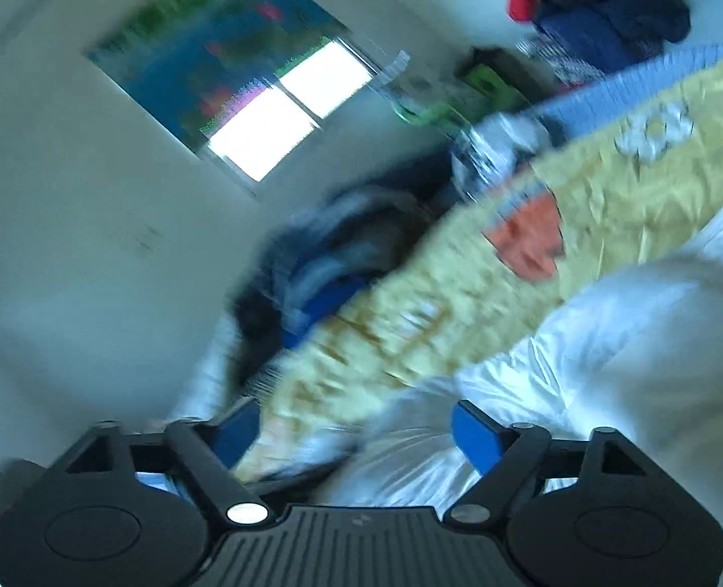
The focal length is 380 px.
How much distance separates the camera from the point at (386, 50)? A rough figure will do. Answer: About 2.1 m
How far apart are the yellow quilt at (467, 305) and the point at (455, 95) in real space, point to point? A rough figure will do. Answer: About 1.8 m
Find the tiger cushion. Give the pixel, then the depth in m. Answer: I can't answer that: there isn't a tiger cushion in the photo.
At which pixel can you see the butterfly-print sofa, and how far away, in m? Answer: I can't answer that: there isn't a butterfly-print sofa in the photo.
